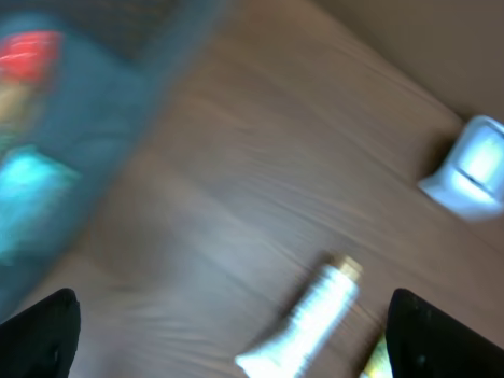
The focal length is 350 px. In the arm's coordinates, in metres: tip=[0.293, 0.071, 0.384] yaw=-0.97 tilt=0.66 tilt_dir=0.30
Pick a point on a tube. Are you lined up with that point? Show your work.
Tube: at (307, 319)
Where the gripper would land, going straight down: (160, 257)
Gap right in the image ≈ 0.207 m
Gap up in the image ≈ -0.086 m
Image right, in the arm's axes = (cos(yaw), sin(yaw)) = (cos(-0.97), sin(-0.97)) = (0.565, -0.825)
Image up, in the arm's axes = (-sin(yaw), cos(yaw)) = (0.825, 0.565)
Move = gap right × image right + gap up × image up = 0.207 × (0.565, -0.825) + (-0.086) × (0.825, 0.565) = (0.046, -0.219) m
Target = tip + move = (0.293, 0.071) + (0.046, -0.219) = (0.339, -0.148) m
Distance to move = √(0.046² + (-0.219)²) = 0.224 m
Lined up (within 0.02 m)? 0.224 ≥ 0.02, so no
